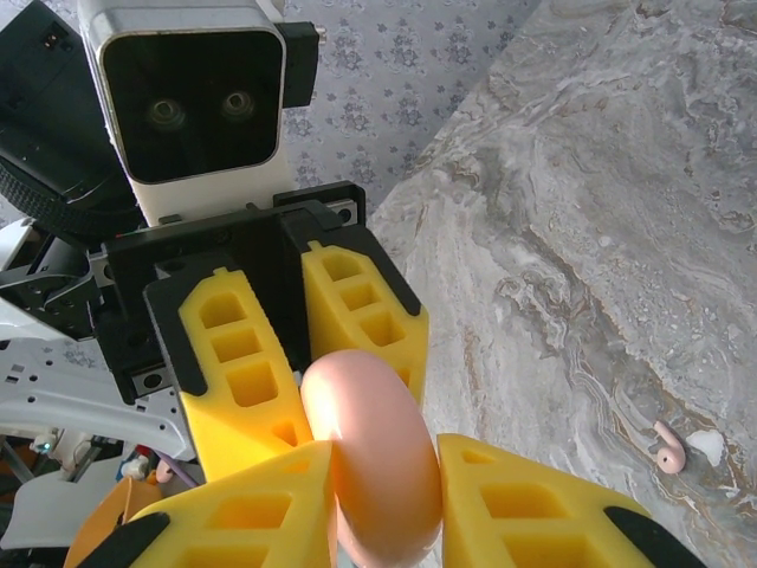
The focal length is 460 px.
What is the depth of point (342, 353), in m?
0.097
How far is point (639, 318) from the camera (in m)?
0.351
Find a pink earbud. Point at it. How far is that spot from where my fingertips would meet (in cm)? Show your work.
Where the fingertips would meet: pixel (385, 459), depth ≈ 9.4 cm
Pink earbud: pixel (672, 451), depth ≈ 28.9 cm
Forward = object depth − fingertip depth = 28.9 − 9.4 = 19.5 cm
Right of the fingertips ≈ 18.3 cm
Down from the fingertips ≈ 7.1 cm
Straight-line distance = √(forward² + right² + down²) = √(19.5² + 18.3² + 7.1²) = 27.7 cm
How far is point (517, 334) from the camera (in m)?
0.427
